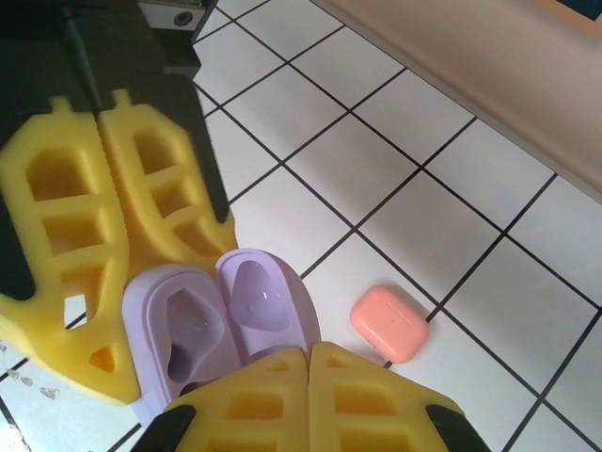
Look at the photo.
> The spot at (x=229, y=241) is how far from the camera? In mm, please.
103 mm.
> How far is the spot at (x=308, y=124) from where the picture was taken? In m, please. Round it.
0.39 m.
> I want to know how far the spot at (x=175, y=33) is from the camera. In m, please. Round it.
0.10 m.
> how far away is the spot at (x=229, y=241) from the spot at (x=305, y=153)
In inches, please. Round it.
11 in.
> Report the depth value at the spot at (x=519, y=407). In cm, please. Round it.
28 cm.
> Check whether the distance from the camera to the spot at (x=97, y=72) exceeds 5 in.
No.
